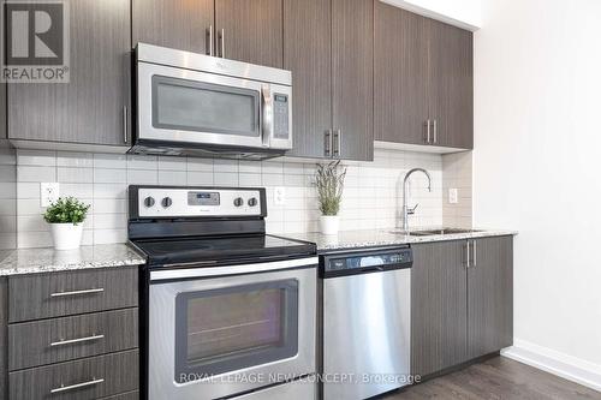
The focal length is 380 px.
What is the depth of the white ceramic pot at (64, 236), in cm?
168.1
